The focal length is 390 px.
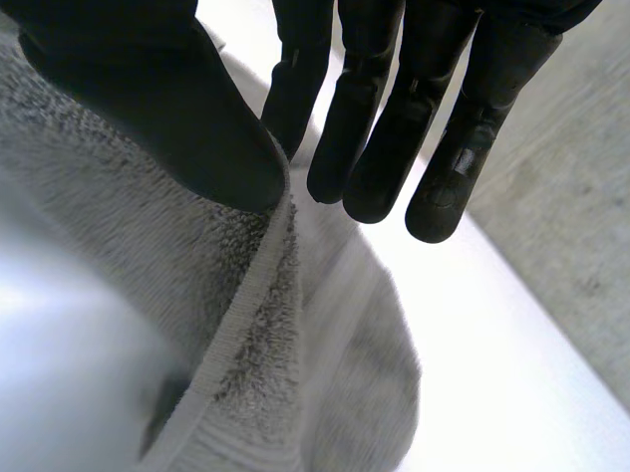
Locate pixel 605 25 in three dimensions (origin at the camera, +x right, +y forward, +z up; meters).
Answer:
(0.390, 0.524, 0.284)

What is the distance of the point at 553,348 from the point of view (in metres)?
0.528

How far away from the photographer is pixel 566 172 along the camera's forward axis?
56.4 cm

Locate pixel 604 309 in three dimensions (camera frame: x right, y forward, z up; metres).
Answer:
(0.402, 0.545, -0.102)

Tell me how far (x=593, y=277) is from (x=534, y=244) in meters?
0.086

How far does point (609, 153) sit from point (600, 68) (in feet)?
0.386

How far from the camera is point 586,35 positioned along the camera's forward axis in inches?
21.17

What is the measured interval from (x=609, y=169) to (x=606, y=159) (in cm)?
1.4

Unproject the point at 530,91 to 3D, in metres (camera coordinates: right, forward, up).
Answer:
(0.325, 0.588, 0.219)

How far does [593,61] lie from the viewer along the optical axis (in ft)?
1.754

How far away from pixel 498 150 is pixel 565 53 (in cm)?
15.7

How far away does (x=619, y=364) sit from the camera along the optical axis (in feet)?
1.765

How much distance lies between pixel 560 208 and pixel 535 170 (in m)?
0.067

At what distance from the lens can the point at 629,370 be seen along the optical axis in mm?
531

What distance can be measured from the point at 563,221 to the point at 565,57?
23.5 cm

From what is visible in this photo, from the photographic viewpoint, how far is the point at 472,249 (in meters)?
0.582

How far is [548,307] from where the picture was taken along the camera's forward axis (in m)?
0.589

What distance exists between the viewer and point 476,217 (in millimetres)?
652
